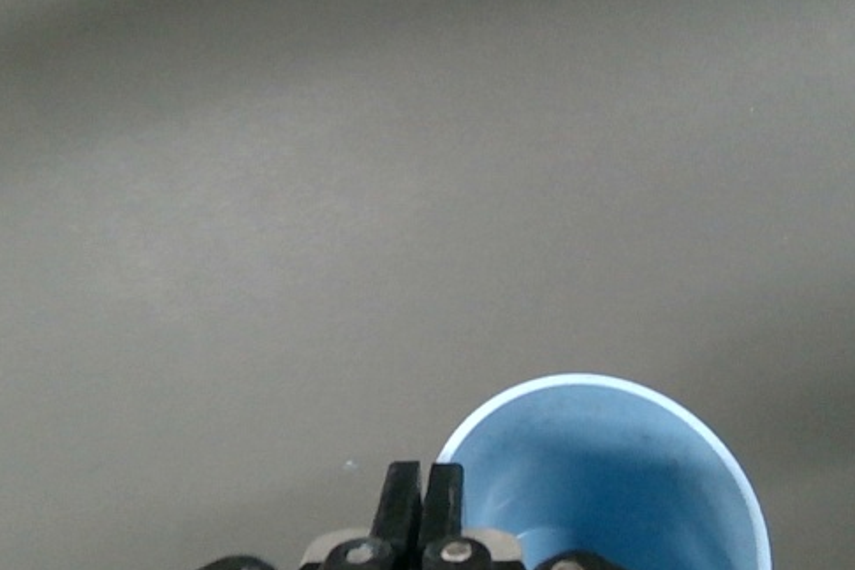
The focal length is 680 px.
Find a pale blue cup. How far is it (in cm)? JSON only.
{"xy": [588, 461], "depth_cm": 19.3}
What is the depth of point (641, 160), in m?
0.458
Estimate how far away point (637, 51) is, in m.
0.454
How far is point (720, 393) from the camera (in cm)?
46.2
